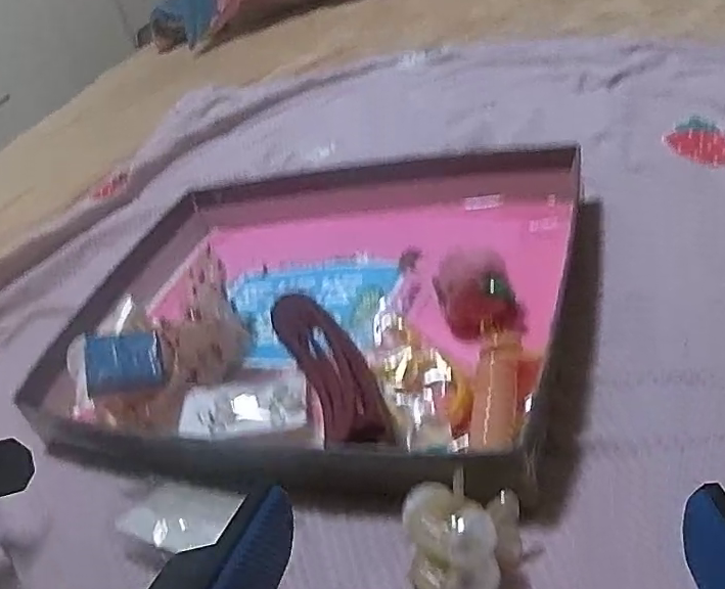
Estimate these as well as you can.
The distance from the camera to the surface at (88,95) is 145cm.
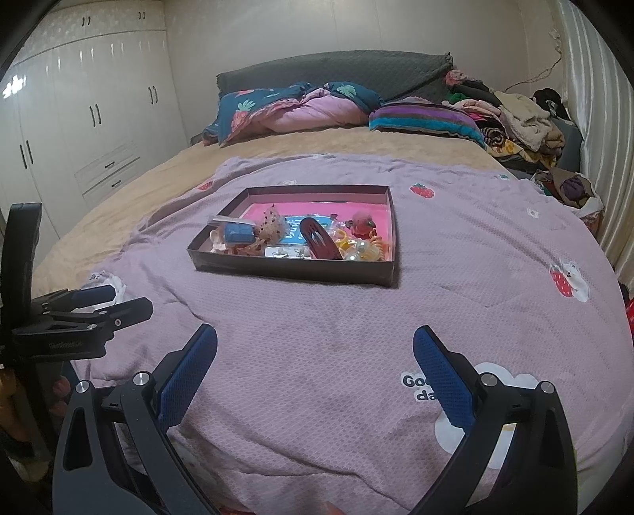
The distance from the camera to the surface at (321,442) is 16cm.
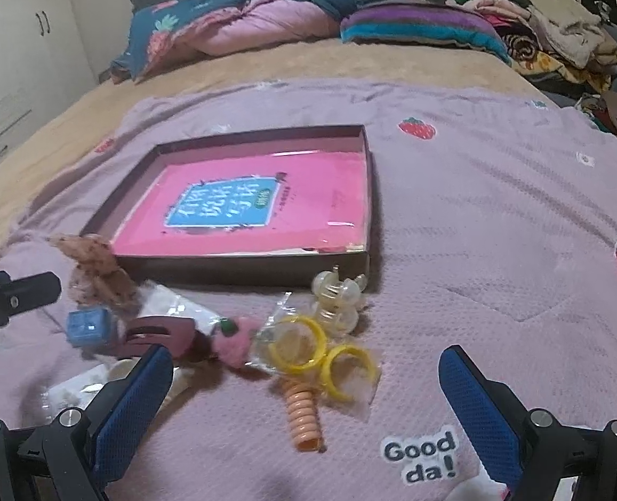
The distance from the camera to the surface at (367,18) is 95cm.
